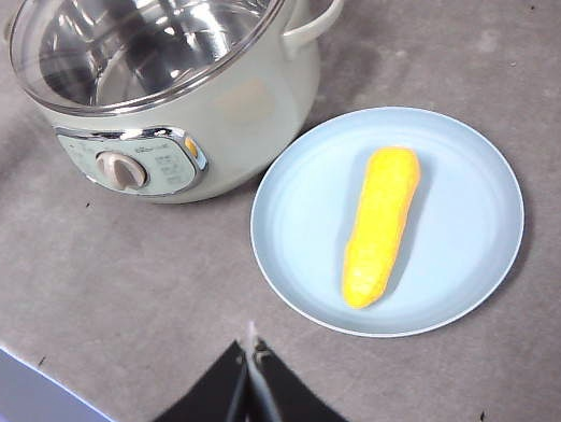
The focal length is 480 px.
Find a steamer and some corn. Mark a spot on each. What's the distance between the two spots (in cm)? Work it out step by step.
Steamer: at (219, 117), depth ≈ 34.3 cm
Corn: at (382, 226), depth ≈ 35.1 cm
Offset across the image ≈ 14.0 cm
Depth offset = 35.1 − 34.3 = 0.8 cm
Distance = √(offset across the image² + depth offset²) = √(14.0² + 0.8²) = 14.0 cm
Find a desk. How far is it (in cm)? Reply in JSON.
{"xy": [58, 280], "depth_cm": 45.2}
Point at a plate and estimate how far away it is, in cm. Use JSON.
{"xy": [477, 291], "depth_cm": 33.6}
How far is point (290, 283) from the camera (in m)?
0.379
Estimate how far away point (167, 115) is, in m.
0.325
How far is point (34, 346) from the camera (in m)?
0.427
